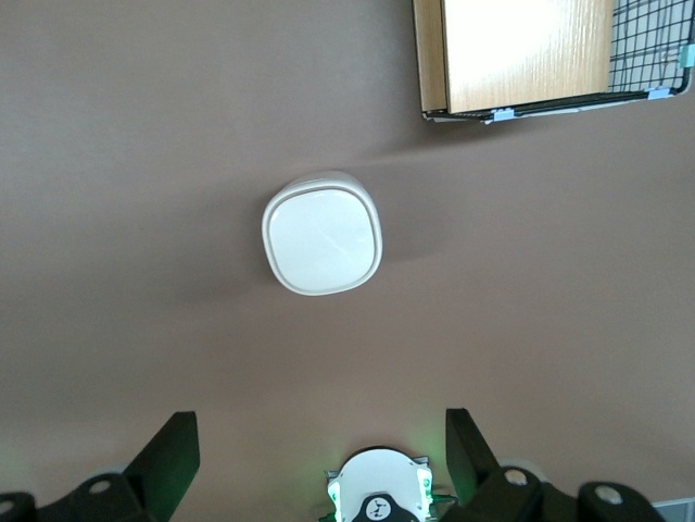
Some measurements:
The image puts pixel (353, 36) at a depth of 531 millimeters.
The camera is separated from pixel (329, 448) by 746 millimeters.
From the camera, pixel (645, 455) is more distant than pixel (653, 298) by 105 millimeters.
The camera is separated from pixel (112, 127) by 561 millimeters.
